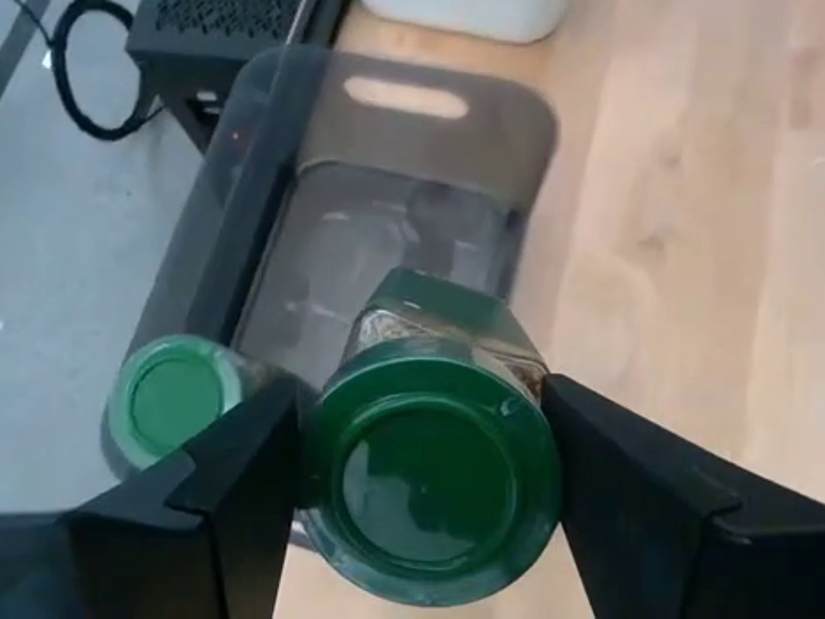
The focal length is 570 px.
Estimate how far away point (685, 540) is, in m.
0.062
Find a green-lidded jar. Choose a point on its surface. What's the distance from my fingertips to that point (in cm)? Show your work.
Where the fingertips would meet: at (422, 408), depth ≈ 11.0 cm
Green-lidded jar: at (432, 462), depth ≈ 8.7 cm
Forward = object depth - fingertip depth = 8.7 - 11.0 = -2.3 cm
Right of the fingertips ≈ -0.1 cm
Down from the fingertips ≈ 0.4 cm
Distance = sqrt(forward^2 + right^2 + down^2) = sqrt((-2.3)^2 + (-0.1)^2 + 0.4^2) = 2.3 cm
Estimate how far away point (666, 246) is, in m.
0.288
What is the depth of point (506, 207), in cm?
29.9
